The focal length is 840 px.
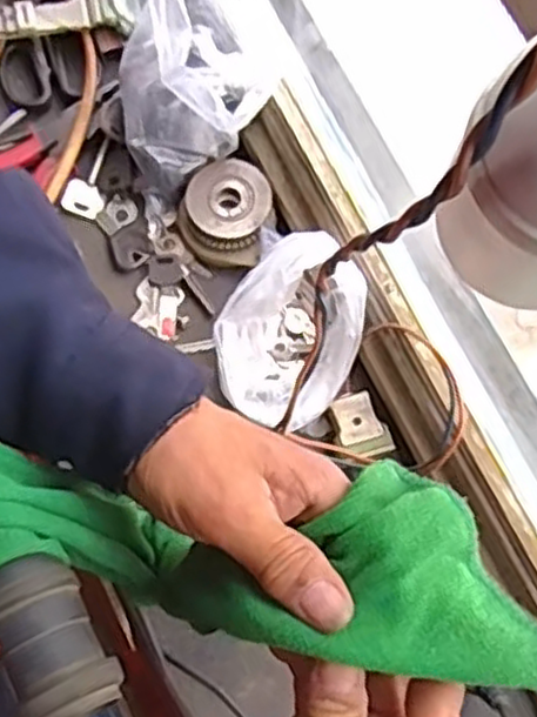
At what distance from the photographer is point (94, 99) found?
0.583 m

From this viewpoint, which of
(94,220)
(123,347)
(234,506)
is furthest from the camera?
(94,220)

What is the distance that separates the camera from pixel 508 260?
0.726ft

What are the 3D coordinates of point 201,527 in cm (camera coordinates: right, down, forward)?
(-2.4, 6.2, 30.1)

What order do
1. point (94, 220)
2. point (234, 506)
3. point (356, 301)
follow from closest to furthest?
point (234, 506)
point (356, 301)
point (94, 220)

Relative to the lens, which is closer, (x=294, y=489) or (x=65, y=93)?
(x=294, y=489)

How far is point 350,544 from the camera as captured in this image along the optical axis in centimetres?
31.7

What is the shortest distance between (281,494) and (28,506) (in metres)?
0.096

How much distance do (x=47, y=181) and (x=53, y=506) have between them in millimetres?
301

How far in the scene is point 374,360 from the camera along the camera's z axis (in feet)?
1.731

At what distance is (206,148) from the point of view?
551 mm

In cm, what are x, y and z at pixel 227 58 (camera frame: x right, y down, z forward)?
(-2.6, -18.2, 53.4)

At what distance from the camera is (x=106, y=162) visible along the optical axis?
1.899ft

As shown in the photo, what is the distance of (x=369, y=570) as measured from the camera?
0.309 meters

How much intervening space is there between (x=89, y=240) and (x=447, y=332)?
244 mm

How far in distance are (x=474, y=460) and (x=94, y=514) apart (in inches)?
9.48

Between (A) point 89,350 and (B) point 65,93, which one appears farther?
(B) point 65,93

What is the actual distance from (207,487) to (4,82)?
406mm

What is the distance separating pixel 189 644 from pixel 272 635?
0.675 ft

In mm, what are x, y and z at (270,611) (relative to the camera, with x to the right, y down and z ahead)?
(1, 94, 305)

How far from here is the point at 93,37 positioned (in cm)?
59.1

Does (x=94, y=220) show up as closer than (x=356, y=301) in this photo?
No

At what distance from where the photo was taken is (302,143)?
0.540 meters
